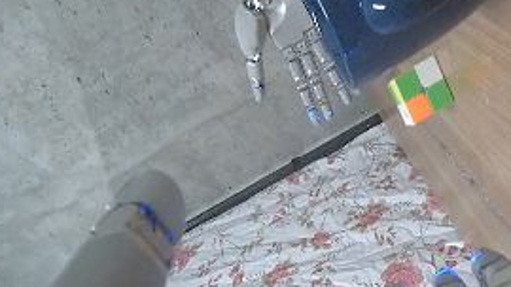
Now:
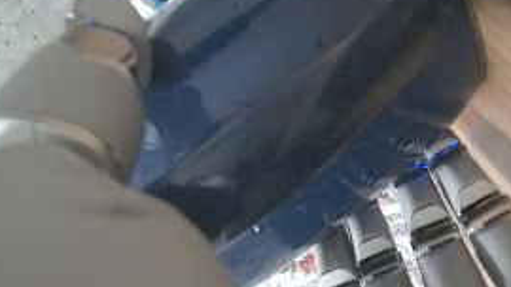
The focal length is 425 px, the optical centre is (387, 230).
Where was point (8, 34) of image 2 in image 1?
[77, 5]
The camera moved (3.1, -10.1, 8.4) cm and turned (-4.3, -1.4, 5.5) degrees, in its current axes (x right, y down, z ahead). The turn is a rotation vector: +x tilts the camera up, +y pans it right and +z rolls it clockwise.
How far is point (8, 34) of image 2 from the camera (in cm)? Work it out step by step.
In image 1: (77, 5)
Lens distortion: small, but non-square pixels can throw off triangulation
Depth by eye ≈ 77.6 cm
